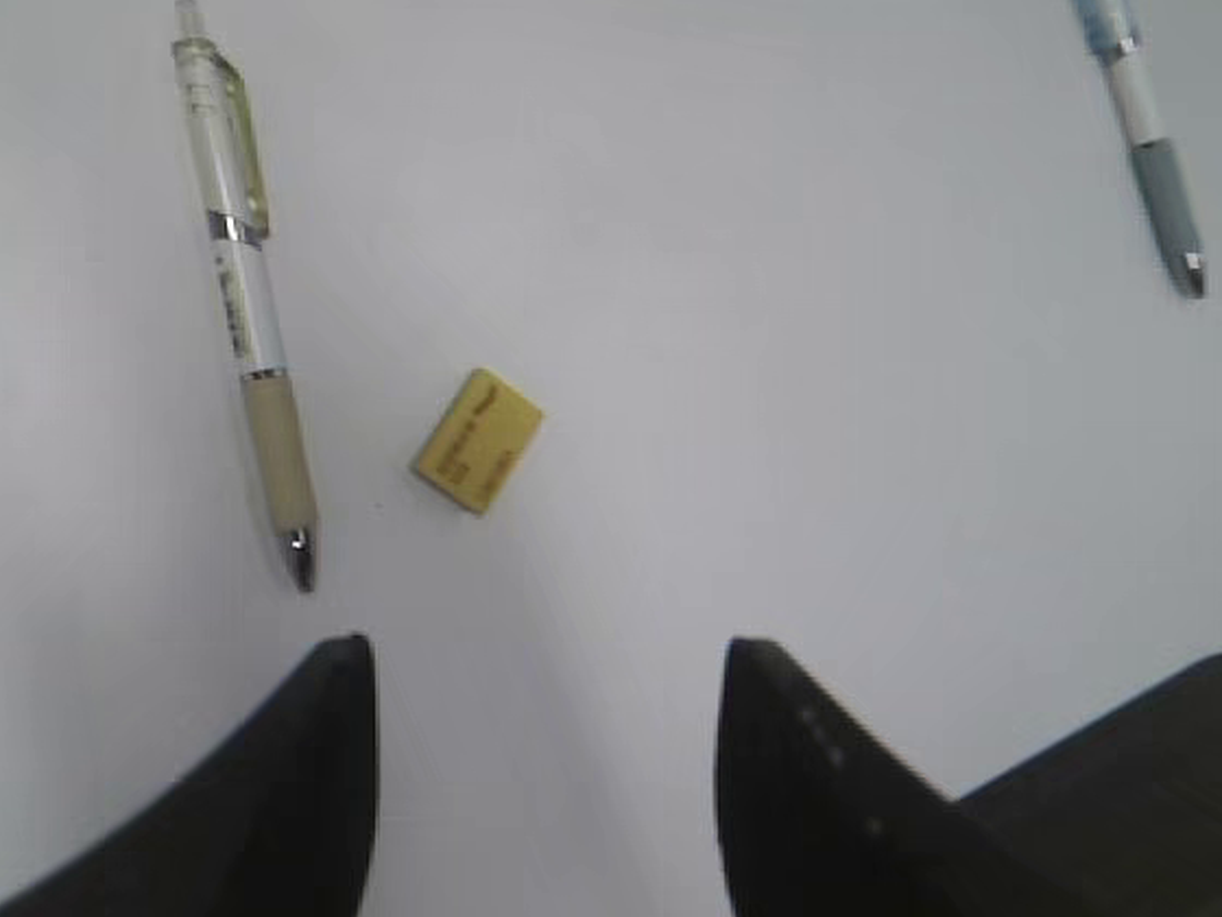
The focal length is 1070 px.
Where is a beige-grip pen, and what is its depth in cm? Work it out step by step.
Location: (245, 304)
Endpoints: (195, 0), (310, 589)
Apparent span = sqrt((310 - 195)^2 + (589 - 0)^2) = 600 px
Actual span ≈ 14.6 cm
Depth = focal length * actual span / apparent span = 1070 * 14.6 / 600 = 26.0 cm
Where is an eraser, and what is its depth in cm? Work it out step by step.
Location: (476, 437)
Endpoints: (445, 494), (513, 388)
Apparent span = sqrt((513 - 445)^2 + (494 - 388)^2) = 126 px
Actual span ≈ 3.2 cm
Depth = focal length * actual span / apparent span = 1070 * 3.2 / 126 = 27.2 cm
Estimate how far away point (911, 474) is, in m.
0.33
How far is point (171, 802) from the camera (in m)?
0.08
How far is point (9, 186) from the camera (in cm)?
25.0
